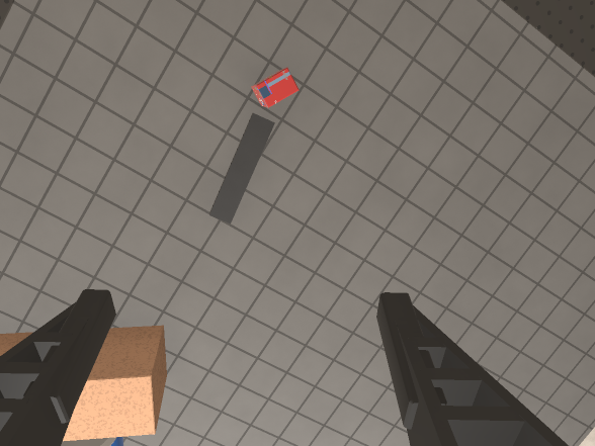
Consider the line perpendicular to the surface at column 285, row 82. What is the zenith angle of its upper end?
0 deg

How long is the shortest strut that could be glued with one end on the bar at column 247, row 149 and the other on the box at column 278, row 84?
0.009 m

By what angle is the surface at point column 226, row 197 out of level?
0 deg

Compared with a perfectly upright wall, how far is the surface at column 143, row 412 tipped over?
90 deg

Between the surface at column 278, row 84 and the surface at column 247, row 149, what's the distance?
0.083 m

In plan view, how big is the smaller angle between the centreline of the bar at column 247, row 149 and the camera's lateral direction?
65 deg

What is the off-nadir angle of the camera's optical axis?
19 deg

